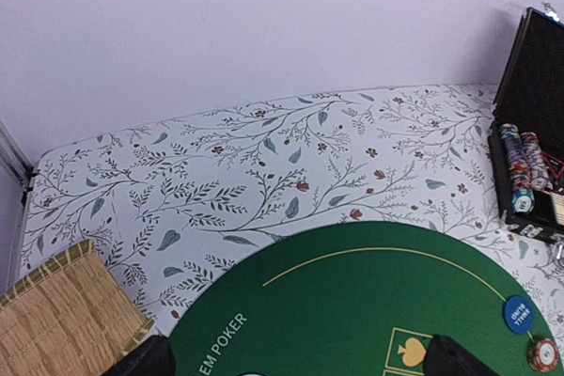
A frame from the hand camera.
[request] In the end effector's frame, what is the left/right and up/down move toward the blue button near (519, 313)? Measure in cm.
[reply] In the gripper's own frame, pointing the fingers straight at the blue button near (519, 313) calls for a shift of 26.5 cm right and 17.4 cm down.
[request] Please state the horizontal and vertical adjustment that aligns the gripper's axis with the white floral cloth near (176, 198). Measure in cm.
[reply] The alignment correction needed for the white floral cloth near (176, 198) in the gripper frame is 15.1 cm left and 7.9 cm down.
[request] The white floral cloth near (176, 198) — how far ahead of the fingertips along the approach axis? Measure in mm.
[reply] 272 mm from the fingertips.
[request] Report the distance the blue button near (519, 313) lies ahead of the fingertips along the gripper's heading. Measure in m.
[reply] Looks like 0.152 m.
